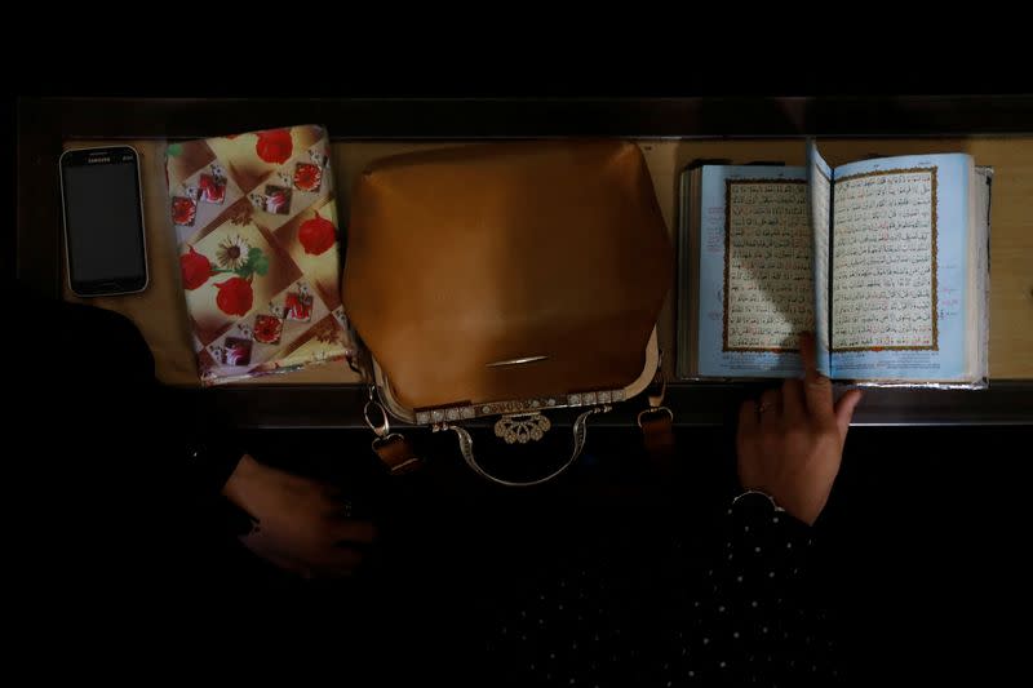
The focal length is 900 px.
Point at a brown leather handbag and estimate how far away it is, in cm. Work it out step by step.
Position in the image: (505, 288)
Edges: (368, 353), (657, 213)
Size in pixels = √((657 − 368)² + (353 − 213)²) = 321 px
True size ≈ 27.5 cm
Depth = focal length × true size / size in pixels = 900 × 27.5 / 321 = 77.1 cm
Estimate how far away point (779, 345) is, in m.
0.826
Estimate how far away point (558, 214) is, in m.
0.759
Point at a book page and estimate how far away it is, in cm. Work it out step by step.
Position in the image: (820, 249)
Edges: (812, 141), (823, 373)
Size in pixels = √((823 − 812)² + (373 − 141)²) = 232 px
True size ≈ 20.0 cm
Depth = focal length × true size / size in pixels = 900 × 20.0 / 232 = 77.6 cm
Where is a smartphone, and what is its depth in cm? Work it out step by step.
Position in the image: (103, 221)
Edges: (97, 149), (109, 294)
Size in pixels = √((109 − 97)² + (294 − 149)²) = 145 px
True size ≈ 13.6 cm
Depth = focal length × true size / size in pixels = 900 × 13.6 / 145 = 84.4 cm
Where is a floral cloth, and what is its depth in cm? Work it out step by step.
Position in the image: (258, 252)
Edges: (248, 133), (271, 371)
Size in pixels = √((271 − 248)² + (371 − 133)²) = 239 px
True size ≈ 21.6 cm
Depth = focal length × true size / size in pixels = 900 × 21.6 / 239 = 81.3 cm
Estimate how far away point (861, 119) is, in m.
0.851
